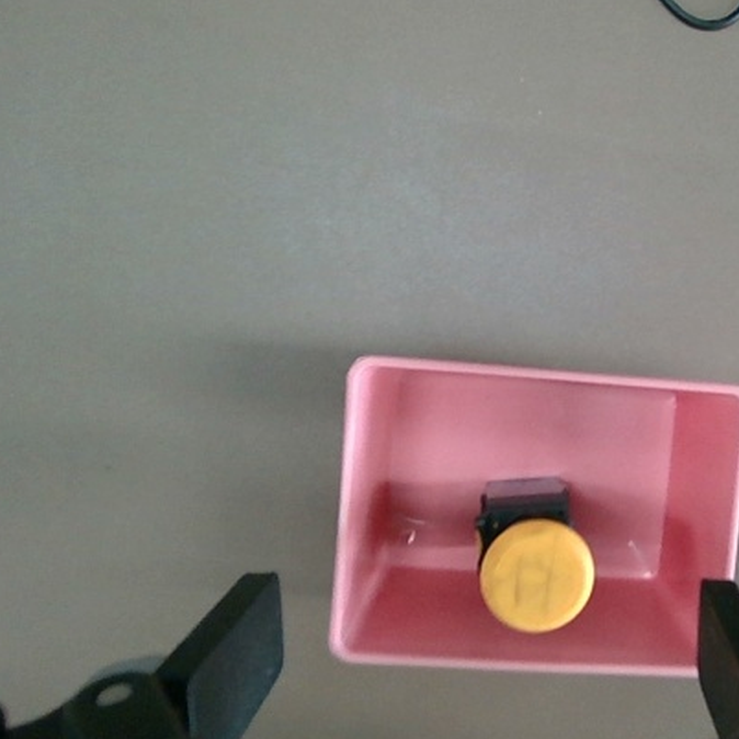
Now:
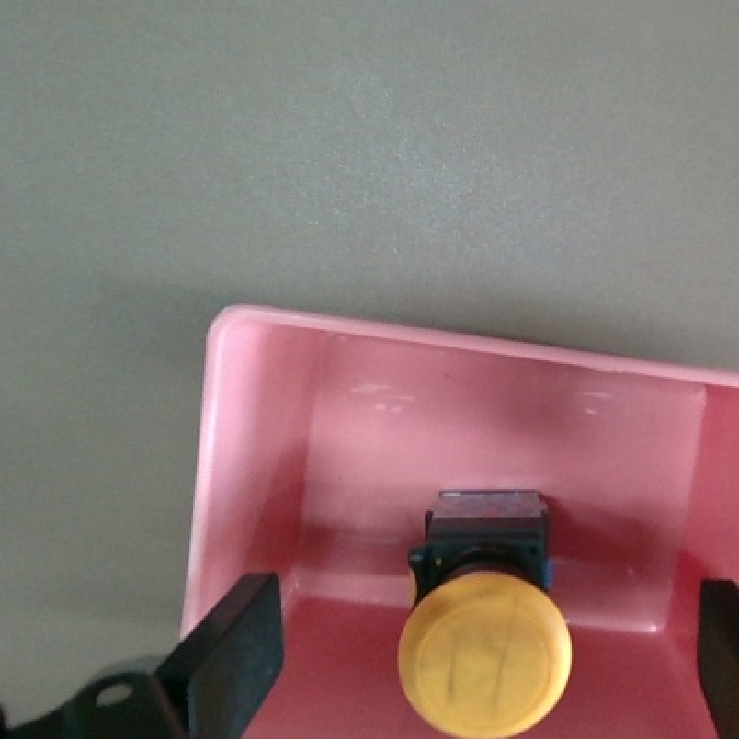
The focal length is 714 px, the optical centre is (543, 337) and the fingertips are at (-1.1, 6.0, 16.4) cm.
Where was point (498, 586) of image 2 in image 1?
[543, 527]
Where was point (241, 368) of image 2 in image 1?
[365, 399]
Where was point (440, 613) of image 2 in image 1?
[507, 546]
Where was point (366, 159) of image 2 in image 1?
[422, 245]
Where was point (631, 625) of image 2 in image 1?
[632, 573]
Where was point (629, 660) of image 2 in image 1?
[632, 595]
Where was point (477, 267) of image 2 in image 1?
[505, 317]
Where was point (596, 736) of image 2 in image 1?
[611, 638]
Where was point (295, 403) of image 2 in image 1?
[385, 423]
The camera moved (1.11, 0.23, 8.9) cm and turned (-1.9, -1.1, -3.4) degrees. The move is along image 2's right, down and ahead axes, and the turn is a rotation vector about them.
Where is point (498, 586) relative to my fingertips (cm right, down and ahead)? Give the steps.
In image 1: (543, 527)
Lens distortion: small
Without the rotation = (543, 527) rotated by (1.9, 1.1, 3.4) degrees = (546, 502)
Disparity in y = 502 - 586 = -84 px
Pixels from centre = 502 - 337 = 165 px
Depth = (focal length × move down - pixels from centre × move ahead) / disparity = (714 × 0.23 - 165 × 8.9) / (-84) = (164.22 - 1468.5) / (-84) = -1304.28 / (-84) = 15.5 cm
Right of the camera = (x - centre x) × depth / focal length = (498 - 543) × 15.5 / 714 = -1.0 cm
Down from the camera = (y - centre y) × depth / focal length = (586 - 337) × 15.5 / 714 = 5.4 cm
From the fingertips = (right, down, depth) - fingertips = (-1.0, 5.4, 15.5) - (-1.1, 6.0, 16.4) = (0.1, -0.6, -0.9) cm
If I closed now, would that point be between the fingertips? yes
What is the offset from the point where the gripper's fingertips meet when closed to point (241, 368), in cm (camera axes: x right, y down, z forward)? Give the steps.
In image 1: (365, 399)
Lens distortion: small
Without the rotation = (365, 399) rotated by (1.9, 1.1, 3.4) degrees = (377, 365)
Disparity in x = 377 - 241 = 136 px
Pixels from centre = 377 - 543 = -166 px
Depth = (focal length × move right - pixels from centre × move ahead) / disparity = (714 × 1.11 - (-166) × 8.9) / 136 = (792.54 - (-1477.4)) / 136 = 2269.94 / 136 = 16.7 cm
Right of the camera = (x - centre x) × depth / focal length = (241 - 543) × 16.7 / 714 = -7.1 cm
Down from the camera = (y - centre y) × depth / focal length = (368 - 337) × 16.7 / 714 = 0.7 cm
From the fingertips = (right, down, depth) - fingertips = (-7.1, 0.7, 16.7) - (-1.1, 6.0, 16.4) = (-6.0, -5.3, 0.3) cm
If I closed now, would that point be between the fingertips? no
